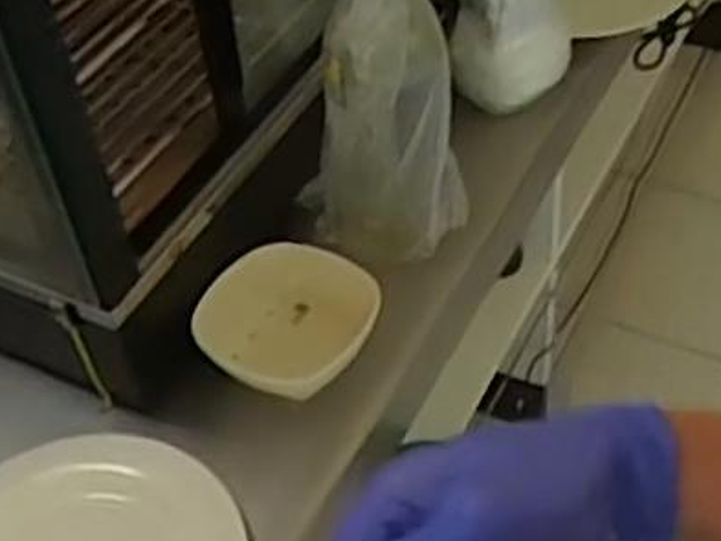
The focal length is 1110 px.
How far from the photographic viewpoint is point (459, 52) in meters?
1.021

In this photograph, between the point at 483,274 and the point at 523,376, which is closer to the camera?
the point at 483,274

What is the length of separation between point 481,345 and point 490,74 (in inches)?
25.79

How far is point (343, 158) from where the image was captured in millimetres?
851

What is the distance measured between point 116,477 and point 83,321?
0.382 feet

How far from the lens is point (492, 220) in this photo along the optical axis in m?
0.996

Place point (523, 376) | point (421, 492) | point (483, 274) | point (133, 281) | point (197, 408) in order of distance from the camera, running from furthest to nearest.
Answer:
1. point (523, 376)
2. point (483, 274)
3. point (197, 408)
4. point (133, 281)
5. point (421, 492)

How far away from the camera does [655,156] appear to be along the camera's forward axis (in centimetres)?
225.4

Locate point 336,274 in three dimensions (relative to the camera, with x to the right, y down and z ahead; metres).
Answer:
(-0.019, 0.003, 0.861)

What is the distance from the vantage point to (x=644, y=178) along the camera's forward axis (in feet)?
7.289

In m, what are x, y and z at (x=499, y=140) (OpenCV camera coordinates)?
(0.130, -0.122, 1.045)

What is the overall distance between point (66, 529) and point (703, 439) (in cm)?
46.5

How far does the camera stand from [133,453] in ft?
2.673

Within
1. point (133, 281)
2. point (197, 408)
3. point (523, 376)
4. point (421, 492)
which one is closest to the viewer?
point (421, 492)

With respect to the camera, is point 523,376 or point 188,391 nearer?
point 188,391

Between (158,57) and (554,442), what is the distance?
0.632 metres

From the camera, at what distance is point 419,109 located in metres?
0.827

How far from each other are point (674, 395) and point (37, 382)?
1.223m

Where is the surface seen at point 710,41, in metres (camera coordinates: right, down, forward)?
(0.710, -0.465, 2.265)

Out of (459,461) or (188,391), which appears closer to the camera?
(459,461)

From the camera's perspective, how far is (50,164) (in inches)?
26.94

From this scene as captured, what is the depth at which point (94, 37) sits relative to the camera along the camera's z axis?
3.150ft

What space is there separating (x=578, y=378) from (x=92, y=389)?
109.9 cm
